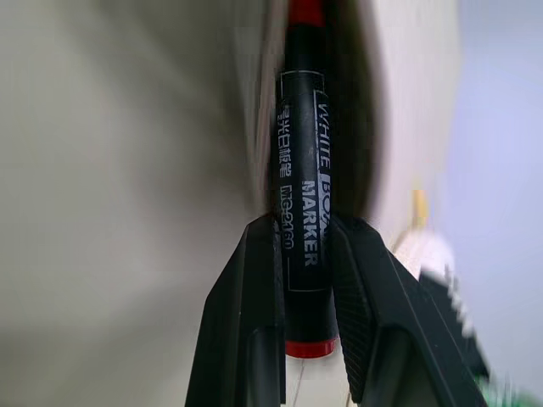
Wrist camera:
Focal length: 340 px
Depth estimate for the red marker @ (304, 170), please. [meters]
0.090 m
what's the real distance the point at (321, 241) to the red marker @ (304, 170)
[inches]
0.8 in
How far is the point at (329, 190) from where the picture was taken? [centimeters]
9.2 cm
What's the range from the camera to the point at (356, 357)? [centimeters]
6.6 cm
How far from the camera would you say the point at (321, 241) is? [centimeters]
8.8 cm
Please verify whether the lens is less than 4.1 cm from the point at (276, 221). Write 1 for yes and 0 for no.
0
